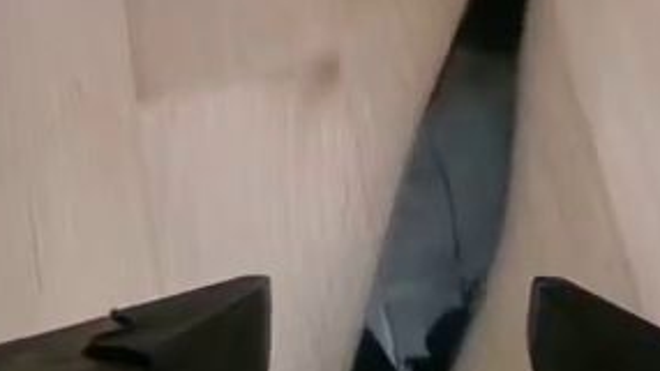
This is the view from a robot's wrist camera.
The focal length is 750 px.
If you stretched a string from pixel (x=437, y=176) straight to pixel (x=573, y=102), how long would it be? Answer in a sentence. -> Measured in 3D, the distance from pixel (x=437, y=176) to pixel (x=573, y=102) is 0.031 metres.
If you stretched a string from pixel (x=31, y=254) straight to pixel (x=458, y=17), how long would it be? Answer in a sentence. -> Measured in 3D, the distance from pixel (x=31, y=254) to pixel (x=458, y=17) is 0.107 metres.
If you stretched a string from pixel (x=241, y=197) straight to pixel (x=522, y=84), how long would it be? Answer in a sentence. -> Measured in 3D, the distance from pixel (x=241, y=197) to pixel (x=522, y=84) is 0.063 metres.
Pixel (x=437, y=176) is less than 0.08 metres from camera, true? (yes/no) -> No
please estimate depth for pixel (x=619, y=203)
Answer in a sentence. -> The camera is separated from pixel (x=619, y=203) by 0.145 metres.
depth from camera for pixel (x=458, y=17)
Answer in a sentence. -> From where the picture was taken, pixel (x=458, y=17) is about 0.158 metres away.
Along the viewing direction, how far away is pixel (x=241, y=197)? Answer in a sentence. -> The depth of pixel (x=241, y=197) is 0.159 metres.
